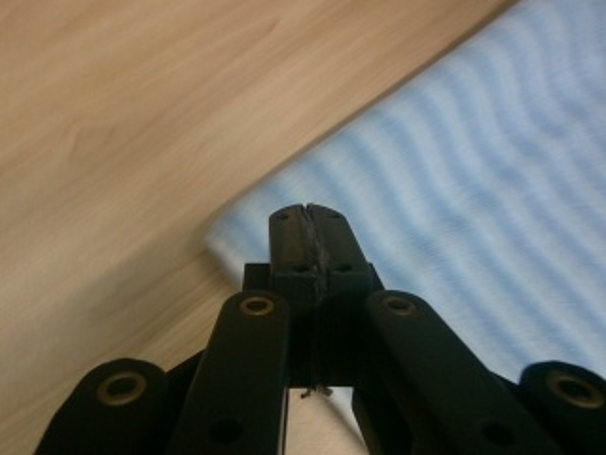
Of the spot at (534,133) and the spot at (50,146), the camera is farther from the spot at (534,133).
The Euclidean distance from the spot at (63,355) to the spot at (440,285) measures 15.1 cm.
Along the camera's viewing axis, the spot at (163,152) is 16.7 cm out.
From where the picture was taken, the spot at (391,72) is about 20.1 cm away.
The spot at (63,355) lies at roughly 14.0 cm from the camera.
